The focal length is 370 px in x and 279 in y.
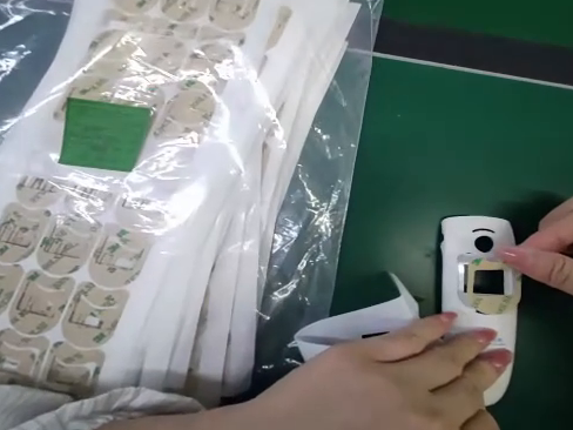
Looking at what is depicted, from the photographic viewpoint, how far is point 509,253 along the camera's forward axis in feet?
0.60

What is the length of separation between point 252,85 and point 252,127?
3.4cm

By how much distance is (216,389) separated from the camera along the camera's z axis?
0.22m

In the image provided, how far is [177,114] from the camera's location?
213 millimetres

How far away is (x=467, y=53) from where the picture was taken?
0.22 meters

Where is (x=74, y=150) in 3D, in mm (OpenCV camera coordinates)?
(-120, -50, 216)

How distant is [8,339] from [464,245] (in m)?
0.26

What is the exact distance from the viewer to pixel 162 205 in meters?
0.21

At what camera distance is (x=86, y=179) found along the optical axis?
21.9 centimetres

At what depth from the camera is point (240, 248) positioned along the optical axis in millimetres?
220

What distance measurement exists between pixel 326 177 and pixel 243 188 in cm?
5.3

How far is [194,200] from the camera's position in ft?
0.70

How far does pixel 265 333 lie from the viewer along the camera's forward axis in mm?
231

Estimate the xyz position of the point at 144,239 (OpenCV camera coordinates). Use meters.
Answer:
(-0.077, 0.016, 0.213)

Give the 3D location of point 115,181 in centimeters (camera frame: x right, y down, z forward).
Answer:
(-9.6, -2.7, 21.7)
